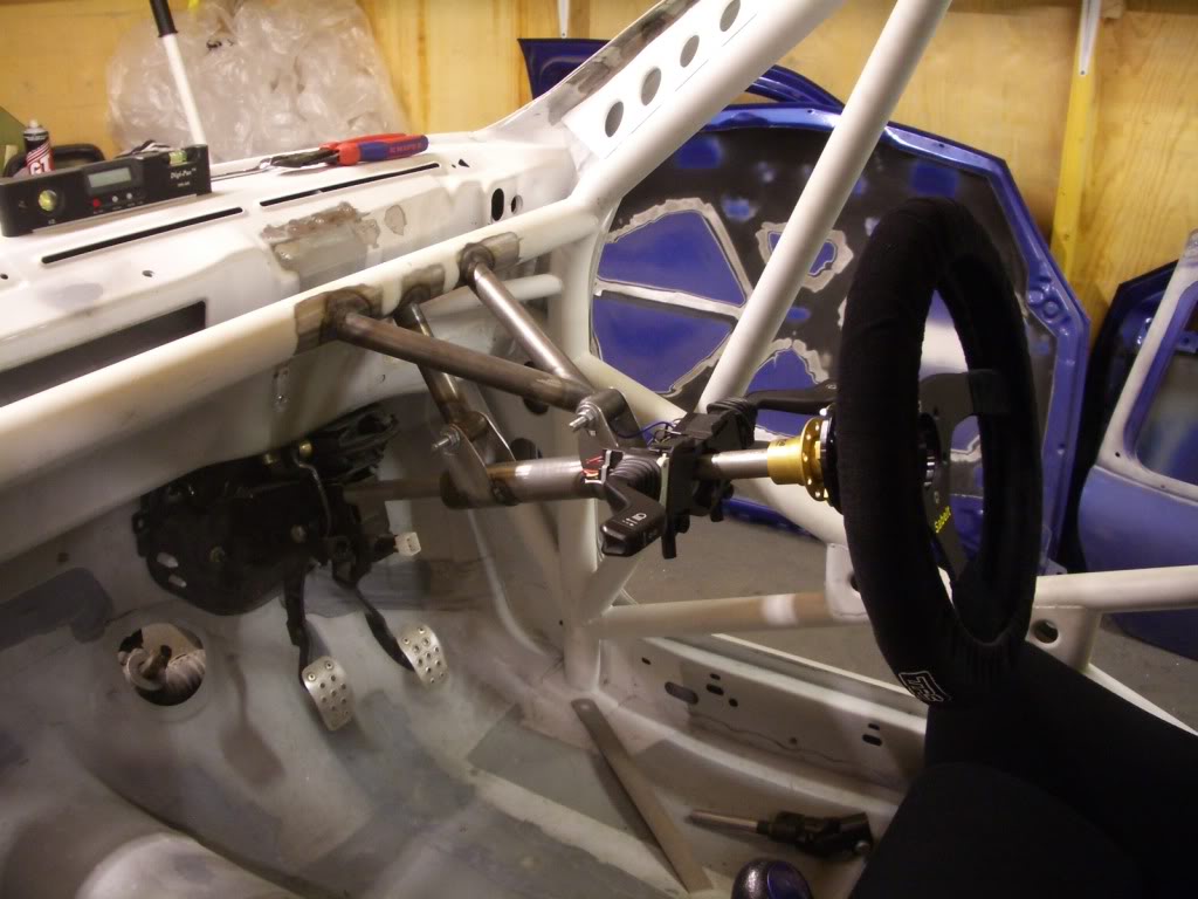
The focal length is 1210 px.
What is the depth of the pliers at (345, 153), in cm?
138.0
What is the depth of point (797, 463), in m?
0.876
